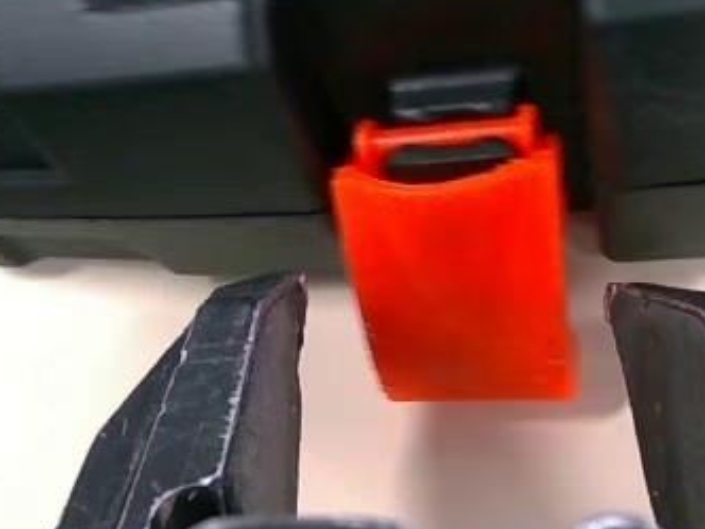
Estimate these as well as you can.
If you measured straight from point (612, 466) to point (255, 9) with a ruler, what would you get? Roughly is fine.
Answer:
8 cm
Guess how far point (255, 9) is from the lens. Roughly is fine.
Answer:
10 cm
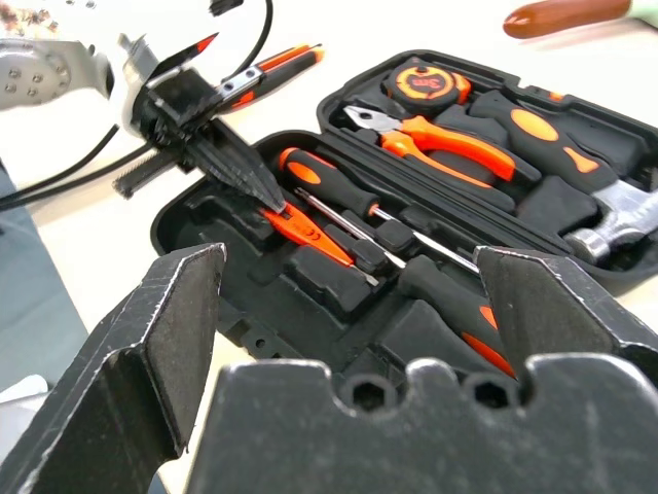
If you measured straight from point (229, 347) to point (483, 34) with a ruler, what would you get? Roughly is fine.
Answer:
40 cm
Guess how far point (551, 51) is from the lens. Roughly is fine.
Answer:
39 cm
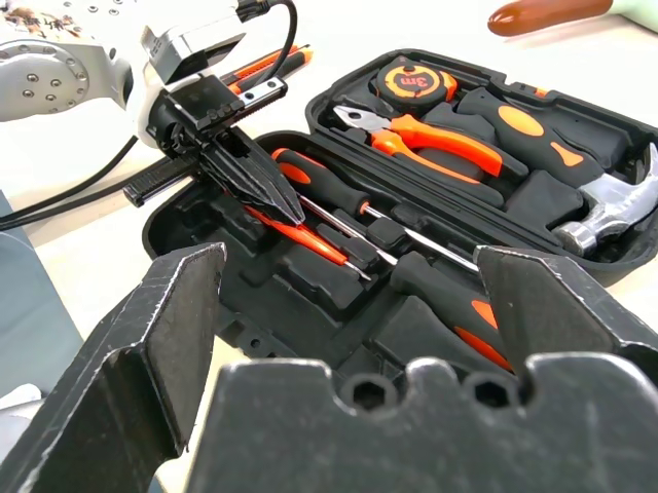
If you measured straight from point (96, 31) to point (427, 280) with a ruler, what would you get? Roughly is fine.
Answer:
24 cm
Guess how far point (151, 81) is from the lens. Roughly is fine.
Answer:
23 cm
